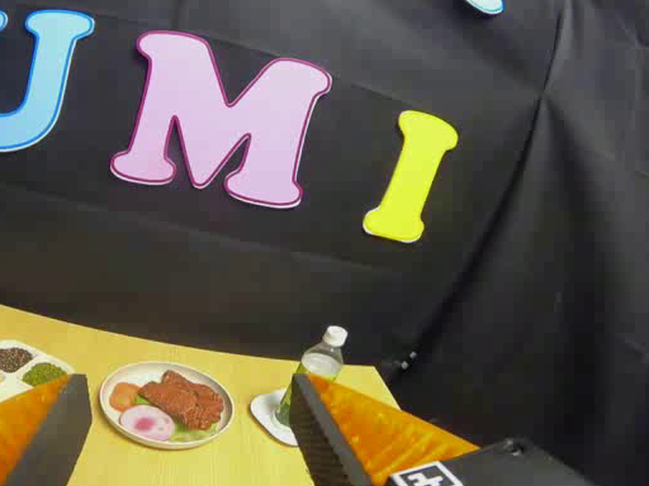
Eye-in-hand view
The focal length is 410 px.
the depth at the divided dish seen at (x=9, y=370)?
about 18.3 inches
the depth at the spot at (x=14, y=313)?
about 24.7 inches
the depth at the spot at (x=207, y=191)?
about 28.3 inches
the depth at the bottle seen at (x=318, y=362)?
about 21.4 inches
the depth at the spot at (x=110, y=67)?
about 22.6 inches
the depth at the spot at (x=345, y=434)?
about 4.3 inches
